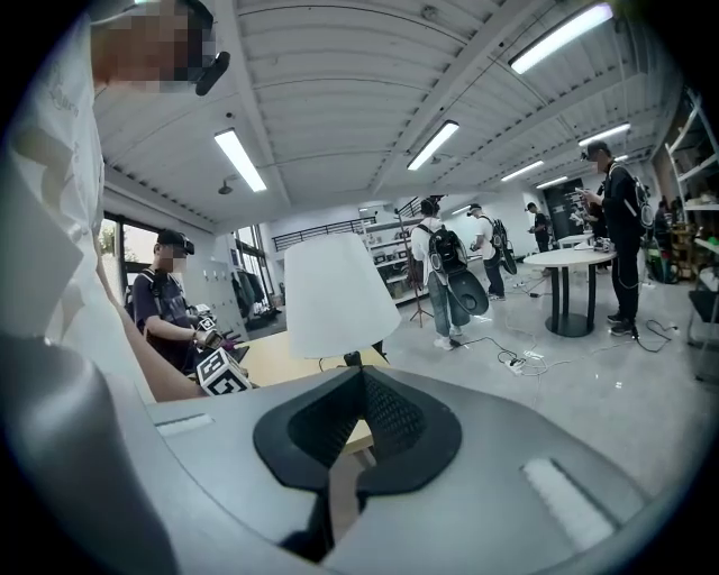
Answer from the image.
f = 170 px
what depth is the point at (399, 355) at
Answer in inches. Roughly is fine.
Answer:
About 72 inches.
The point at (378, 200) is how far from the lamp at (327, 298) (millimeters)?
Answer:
About 4155 millimeters.
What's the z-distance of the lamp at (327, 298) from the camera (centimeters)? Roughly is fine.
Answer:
About 23 centimeters.
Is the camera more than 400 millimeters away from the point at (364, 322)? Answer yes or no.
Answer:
No.
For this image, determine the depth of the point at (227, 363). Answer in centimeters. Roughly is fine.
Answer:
About 22 centimeters.
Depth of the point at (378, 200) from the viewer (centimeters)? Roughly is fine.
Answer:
About 384 centimeters.
